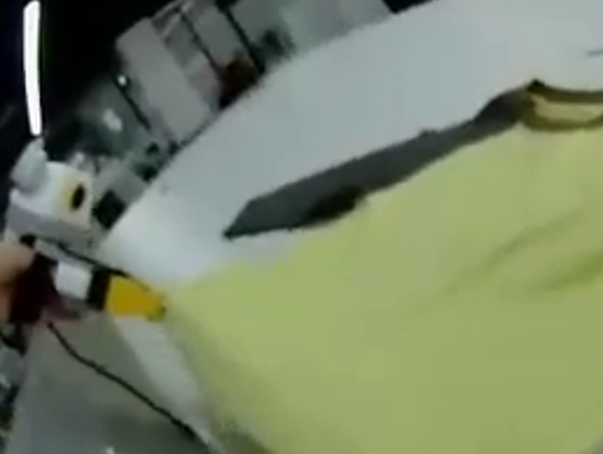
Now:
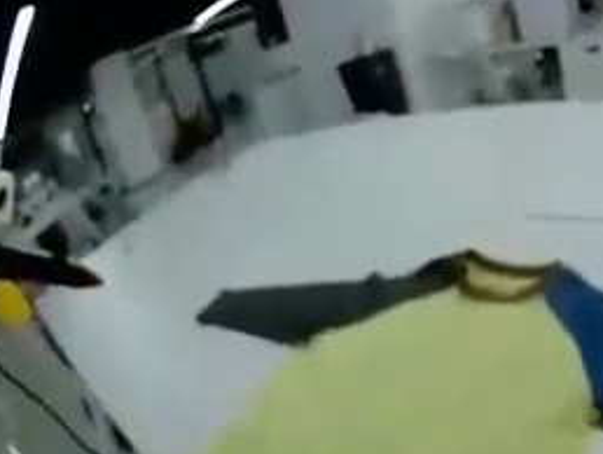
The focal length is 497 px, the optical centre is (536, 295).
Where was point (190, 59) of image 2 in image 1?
[219, 10]
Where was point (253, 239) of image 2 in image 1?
[287, 140]
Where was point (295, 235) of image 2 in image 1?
[330, 124]
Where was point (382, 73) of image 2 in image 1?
out of view
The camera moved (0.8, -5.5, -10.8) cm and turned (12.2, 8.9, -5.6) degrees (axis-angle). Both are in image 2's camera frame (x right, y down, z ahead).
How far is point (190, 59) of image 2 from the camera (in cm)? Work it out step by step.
In image 1: (219, 10)
Lens distortion: too large to triangulate
Depth ≈ 483.1 cm
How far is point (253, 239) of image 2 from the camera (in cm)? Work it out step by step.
In image 1: (287, 140)
Lens distortion: too large to triangulate
Depth ≈ 88.6 cm
